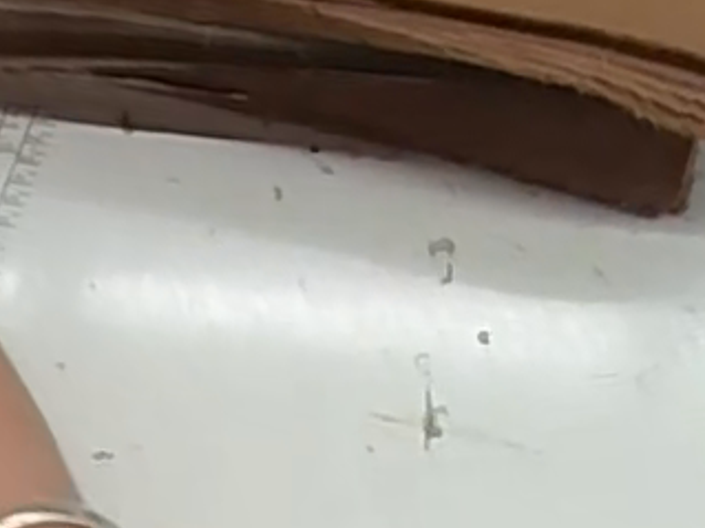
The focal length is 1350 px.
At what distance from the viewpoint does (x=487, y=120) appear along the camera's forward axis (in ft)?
1.411

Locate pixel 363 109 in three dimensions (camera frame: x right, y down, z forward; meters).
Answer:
(0.004, -0.051, 0.439)

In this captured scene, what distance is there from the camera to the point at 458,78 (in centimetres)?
42.3

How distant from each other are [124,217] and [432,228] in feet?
0.309

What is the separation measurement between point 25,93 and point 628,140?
7.89 inches

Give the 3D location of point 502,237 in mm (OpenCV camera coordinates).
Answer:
(47, -8, 418)

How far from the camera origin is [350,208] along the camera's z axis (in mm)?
424

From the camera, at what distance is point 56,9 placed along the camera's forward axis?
42.9 centimetres

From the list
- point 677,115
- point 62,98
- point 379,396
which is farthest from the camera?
point 62,98

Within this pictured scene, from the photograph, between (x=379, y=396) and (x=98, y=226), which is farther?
(x=98, y=226)

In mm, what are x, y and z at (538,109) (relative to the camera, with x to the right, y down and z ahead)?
(58, -49, 421)

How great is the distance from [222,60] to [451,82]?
74 mm

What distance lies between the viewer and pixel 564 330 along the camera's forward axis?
0.397 m

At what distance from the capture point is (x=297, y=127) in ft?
1.465

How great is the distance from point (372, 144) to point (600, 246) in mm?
83

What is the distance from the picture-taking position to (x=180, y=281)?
0.392 metres

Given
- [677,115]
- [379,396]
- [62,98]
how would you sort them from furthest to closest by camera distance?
[62,98], [677,115], [379,396]

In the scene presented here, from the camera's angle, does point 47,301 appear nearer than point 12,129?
Yes

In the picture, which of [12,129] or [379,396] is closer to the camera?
[379,396]

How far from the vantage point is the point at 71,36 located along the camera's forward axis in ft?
1.416

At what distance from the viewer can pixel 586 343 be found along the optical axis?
15.62 inches

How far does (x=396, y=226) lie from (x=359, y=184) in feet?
0.076

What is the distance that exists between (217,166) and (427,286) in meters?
0.083
